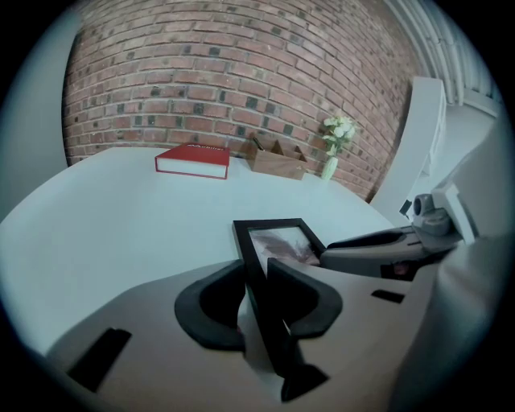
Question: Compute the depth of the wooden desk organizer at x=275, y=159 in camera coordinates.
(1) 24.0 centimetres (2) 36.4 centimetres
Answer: (2) 36.4 centimetres

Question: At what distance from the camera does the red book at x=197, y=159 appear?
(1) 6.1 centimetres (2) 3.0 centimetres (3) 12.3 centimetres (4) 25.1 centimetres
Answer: (4) 25.1 centimetres

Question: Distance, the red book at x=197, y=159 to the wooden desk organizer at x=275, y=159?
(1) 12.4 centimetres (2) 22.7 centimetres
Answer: (2) 22.7 centimetres

